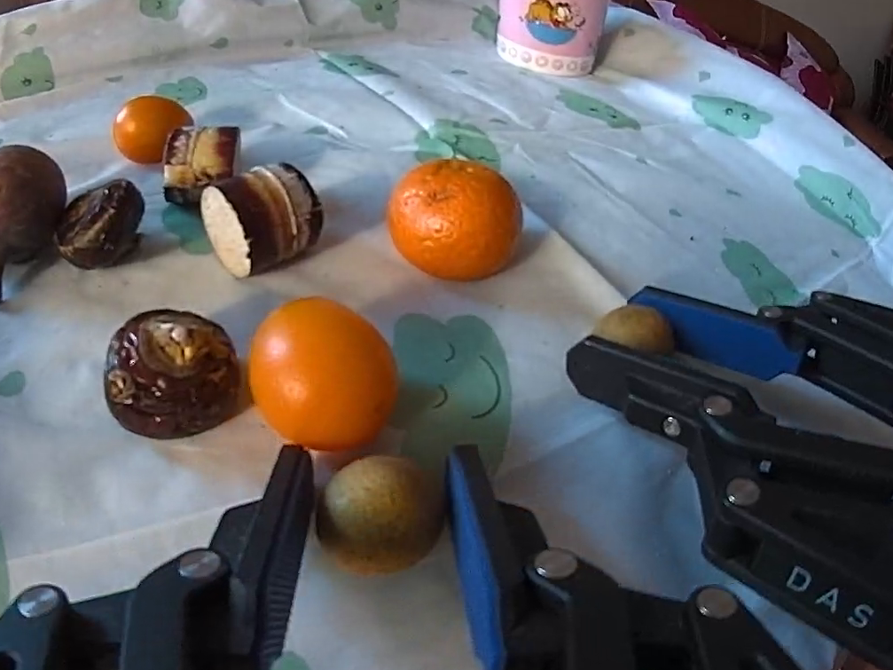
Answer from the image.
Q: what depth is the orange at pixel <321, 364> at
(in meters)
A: 0.116 m
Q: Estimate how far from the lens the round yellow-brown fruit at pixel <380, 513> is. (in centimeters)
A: 9.7 cm
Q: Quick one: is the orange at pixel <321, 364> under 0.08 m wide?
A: Yes
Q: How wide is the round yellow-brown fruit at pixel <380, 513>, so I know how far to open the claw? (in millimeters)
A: 25 mm
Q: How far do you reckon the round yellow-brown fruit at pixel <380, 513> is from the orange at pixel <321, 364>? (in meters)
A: 0.035 m
